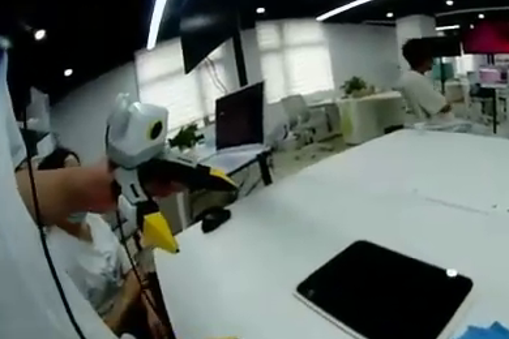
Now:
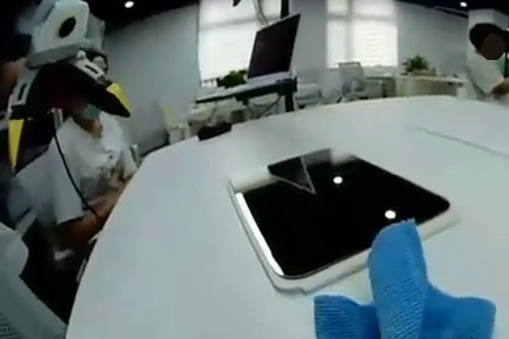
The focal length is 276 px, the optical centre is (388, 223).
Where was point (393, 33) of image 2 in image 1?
[325, 56]
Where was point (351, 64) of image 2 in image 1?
[293, 97]
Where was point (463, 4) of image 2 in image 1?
[390, 14]
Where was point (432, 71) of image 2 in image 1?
[371, 89]
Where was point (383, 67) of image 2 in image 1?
[321, 92]
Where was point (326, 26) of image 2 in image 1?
[261, 61]
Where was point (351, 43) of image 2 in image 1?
[287, 74]
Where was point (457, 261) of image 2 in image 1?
[491, 321]
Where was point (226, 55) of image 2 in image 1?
[169, 109]
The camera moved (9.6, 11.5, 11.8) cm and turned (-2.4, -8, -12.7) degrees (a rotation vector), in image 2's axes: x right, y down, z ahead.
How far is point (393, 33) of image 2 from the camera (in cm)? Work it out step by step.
Same point in image 1: (325, 56)
Lens distortion: too large to triangulate
Depth ≈ 462.4 cm
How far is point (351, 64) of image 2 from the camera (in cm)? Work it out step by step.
Same point in image 1: (293, 97)
Lens distortion: too large to triangulate
Depth ≈ 369.8 cm
